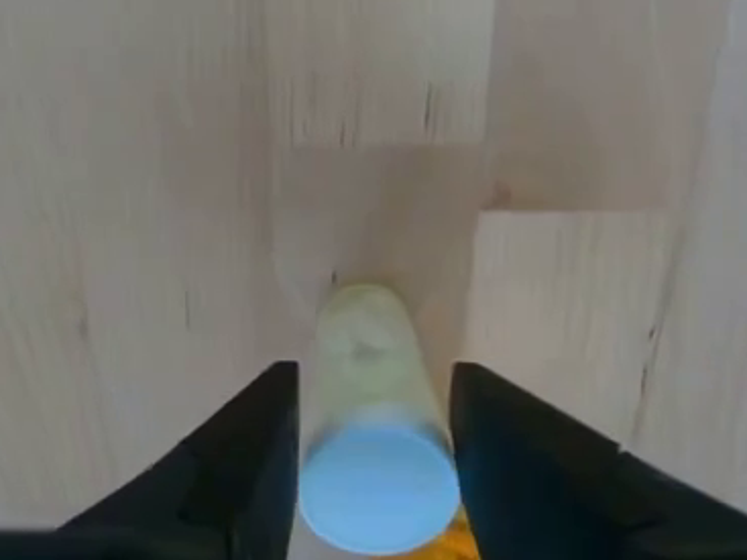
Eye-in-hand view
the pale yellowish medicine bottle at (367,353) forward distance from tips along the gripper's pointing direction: 1.3 cm
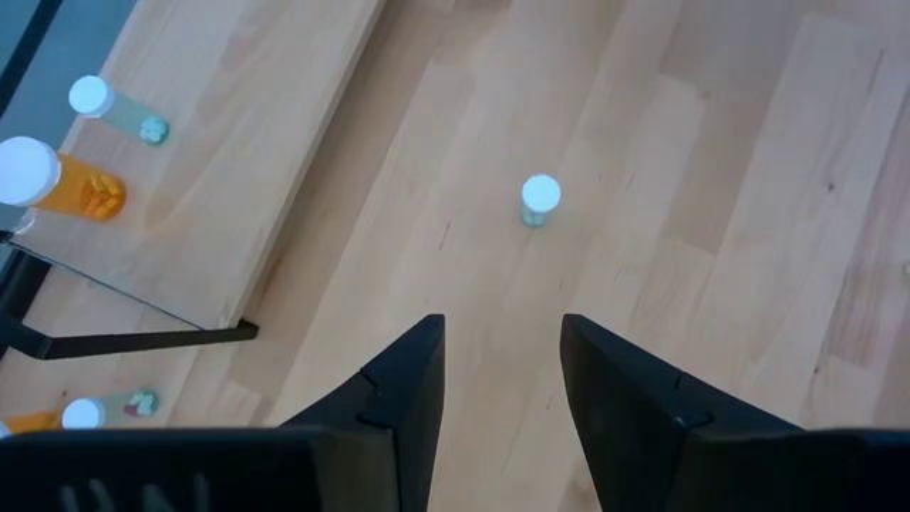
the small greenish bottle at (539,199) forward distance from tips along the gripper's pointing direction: 22.0 cm
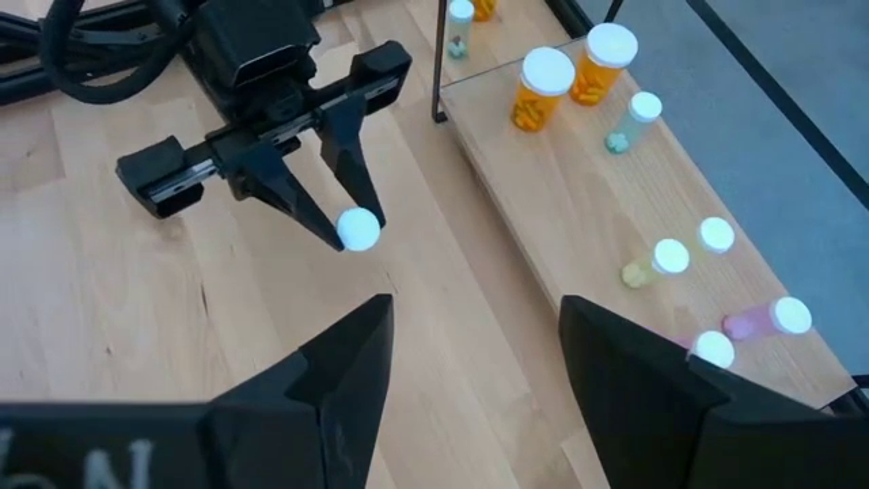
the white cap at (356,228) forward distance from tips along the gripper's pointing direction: 15.4 cm
